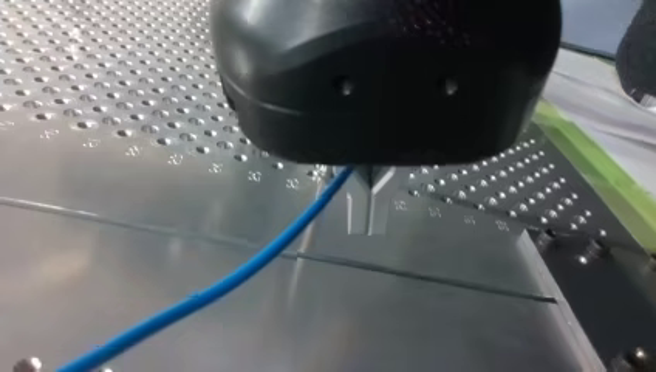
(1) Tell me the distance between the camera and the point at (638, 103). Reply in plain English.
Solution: Roughly 77.4 centimeters from the viewpoint.
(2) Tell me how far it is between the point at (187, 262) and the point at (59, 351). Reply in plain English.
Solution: Roughly 5.3 centimeters in a straight line.
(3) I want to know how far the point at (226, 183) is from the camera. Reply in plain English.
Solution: Its depth is about 23.1 centimeters.
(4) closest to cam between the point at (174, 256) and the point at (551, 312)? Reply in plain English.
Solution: I'd say the point at (174, 256).
